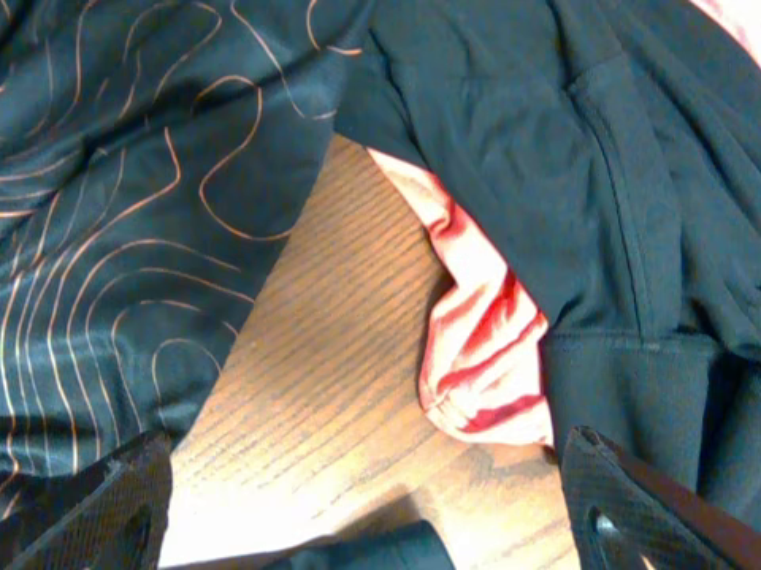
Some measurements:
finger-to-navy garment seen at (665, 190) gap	0.205 meters
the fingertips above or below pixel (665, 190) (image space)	below
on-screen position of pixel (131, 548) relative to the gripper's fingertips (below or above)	below
